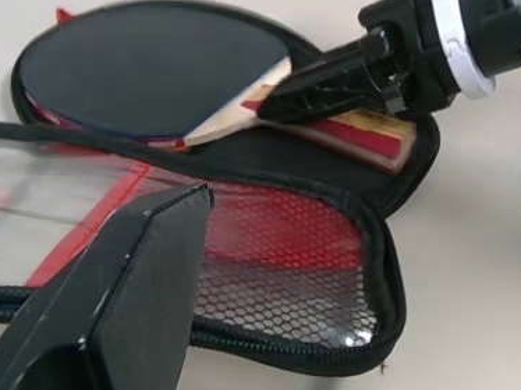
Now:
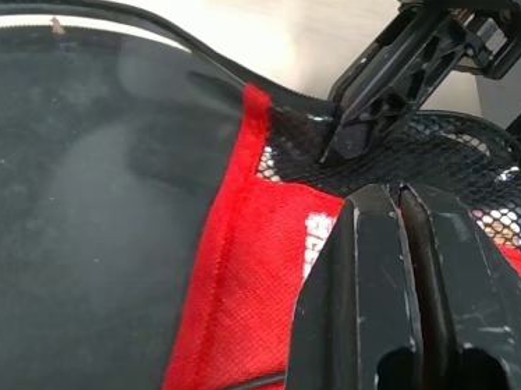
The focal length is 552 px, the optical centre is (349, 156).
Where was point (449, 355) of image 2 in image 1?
on the gripper
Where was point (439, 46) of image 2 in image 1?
moved
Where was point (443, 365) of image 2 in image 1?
on the gripper
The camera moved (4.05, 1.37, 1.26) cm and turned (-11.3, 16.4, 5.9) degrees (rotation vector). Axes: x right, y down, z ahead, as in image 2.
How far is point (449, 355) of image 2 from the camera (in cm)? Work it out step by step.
In image 1: it moves with the camera, so can't triangulate
Depth ~ 6.2 cm
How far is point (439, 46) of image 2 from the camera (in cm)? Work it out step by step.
In image 1: it moved, so can't triangulate
Depth ~ 21.2 cm
